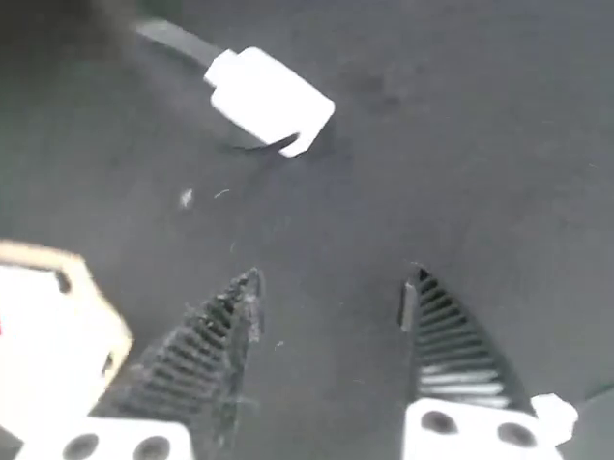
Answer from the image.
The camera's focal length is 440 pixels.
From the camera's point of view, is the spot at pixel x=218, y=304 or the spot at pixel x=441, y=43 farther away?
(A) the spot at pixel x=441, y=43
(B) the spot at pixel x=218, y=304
(A) the spot at pixel x=441, y=43
